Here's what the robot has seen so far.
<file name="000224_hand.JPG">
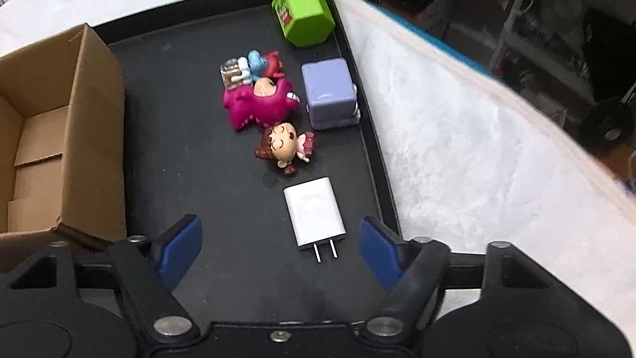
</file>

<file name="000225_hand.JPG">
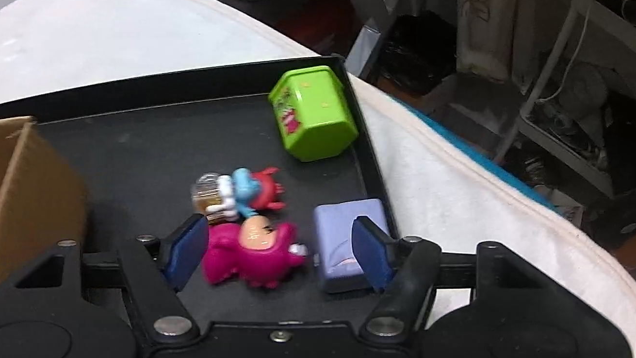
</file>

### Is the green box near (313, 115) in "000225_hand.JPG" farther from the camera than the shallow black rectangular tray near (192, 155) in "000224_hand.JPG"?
no

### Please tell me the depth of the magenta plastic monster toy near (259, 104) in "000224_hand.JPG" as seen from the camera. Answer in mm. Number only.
291

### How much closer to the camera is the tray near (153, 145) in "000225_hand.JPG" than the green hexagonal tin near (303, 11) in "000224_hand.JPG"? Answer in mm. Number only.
43

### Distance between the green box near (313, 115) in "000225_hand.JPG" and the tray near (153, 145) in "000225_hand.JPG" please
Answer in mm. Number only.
130

